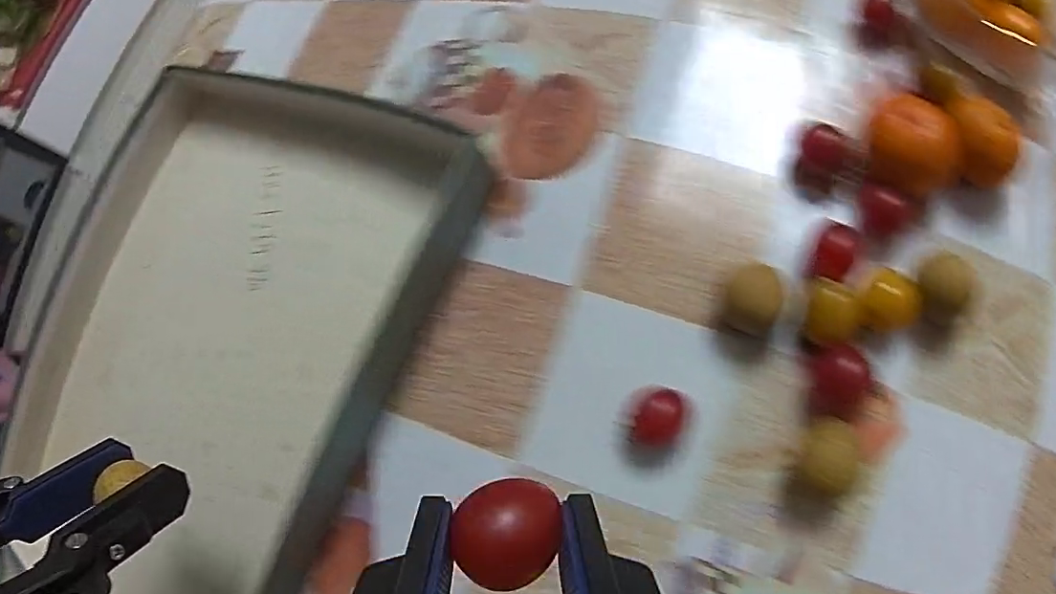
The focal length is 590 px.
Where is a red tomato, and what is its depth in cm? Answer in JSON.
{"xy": [503, 532], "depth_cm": 10.8}
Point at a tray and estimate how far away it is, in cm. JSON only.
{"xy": [250, 288], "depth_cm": 24.8}
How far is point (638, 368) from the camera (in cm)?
20.1
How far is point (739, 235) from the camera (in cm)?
19.8
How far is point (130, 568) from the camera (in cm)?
24.5
